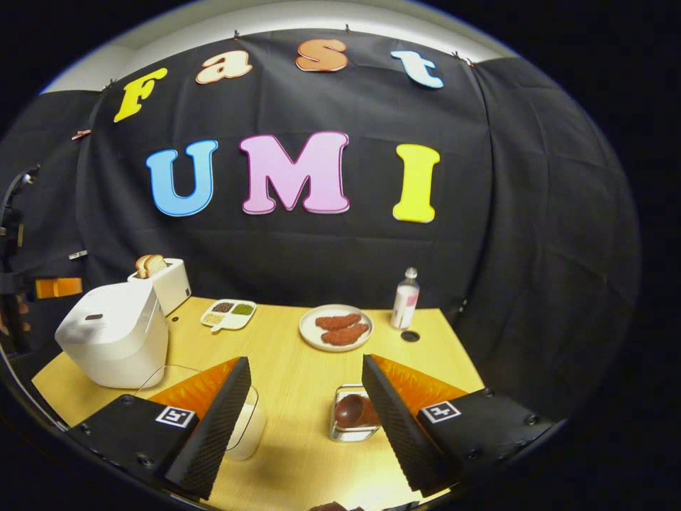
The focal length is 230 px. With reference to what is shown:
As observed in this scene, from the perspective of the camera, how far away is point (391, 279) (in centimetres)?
83.3

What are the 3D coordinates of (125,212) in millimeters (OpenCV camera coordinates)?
(-858, -215, 599)

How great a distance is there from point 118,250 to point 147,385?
789 millimetres

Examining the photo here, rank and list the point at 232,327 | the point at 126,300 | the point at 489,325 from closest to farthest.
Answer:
the point at 126,300 → the point at 232,327 → the point at 489,325

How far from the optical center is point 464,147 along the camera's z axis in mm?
705

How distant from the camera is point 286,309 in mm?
702

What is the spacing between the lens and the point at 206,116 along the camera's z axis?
0.561 meters

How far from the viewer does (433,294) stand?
87.5 cm

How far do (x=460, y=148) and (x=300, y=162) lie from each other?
2.027 ft

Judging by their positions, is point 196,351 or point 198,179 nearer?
point 196,351

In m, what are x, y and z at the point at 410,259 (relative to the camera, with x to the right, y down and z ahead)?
(0.260, 0.015, 0.817)

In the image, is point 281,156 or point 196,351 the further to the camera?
point 281,156

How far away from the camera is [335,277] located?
80.7 cm

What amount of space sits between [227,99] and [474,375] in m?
1.191

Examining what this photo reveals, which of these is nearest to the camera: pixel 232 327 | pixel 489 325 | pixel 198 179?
pixel 232 327

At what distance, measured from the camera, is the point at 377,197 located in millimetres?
738

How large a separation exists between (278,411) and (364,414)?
17.8 cm

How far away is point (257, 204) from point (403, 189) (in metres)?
0.500

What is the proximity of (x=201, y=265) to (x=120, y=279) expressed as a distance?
0.480 m

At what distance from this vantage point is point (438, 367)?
43.7 cm

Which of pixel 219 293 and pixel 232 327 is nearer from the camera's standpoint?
pixel 232 327

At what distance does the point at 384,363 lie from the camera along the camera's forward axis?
0.125 metres

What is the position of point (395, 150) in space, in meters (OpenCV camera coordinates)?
(0.203, -0.409, 0.695)
